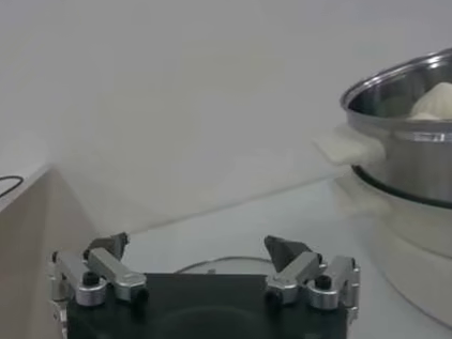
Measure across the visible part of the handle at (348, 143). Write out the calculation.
Physical size ≈ 5.9 cm
Opposite edges: (316, 146), (380, 142)
Size in the image = √((380 - 316)² + (146 - 142)²) = 64 px
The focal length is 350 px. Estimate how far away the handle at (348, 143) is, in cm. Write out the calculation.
Depth = focal length × physical size / size in the image = 350 × 5.9 / 64 = 32.3 cm
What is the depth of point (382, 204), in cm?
33.9
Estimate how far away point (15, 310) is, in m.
0.843
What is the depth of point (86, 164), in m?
0.727
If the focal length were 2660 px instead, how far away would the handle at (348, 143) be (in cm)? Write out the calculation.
Depth = focal length × physical size / size in the image = 2660 × 5.9 / 64 = 245.2 cm
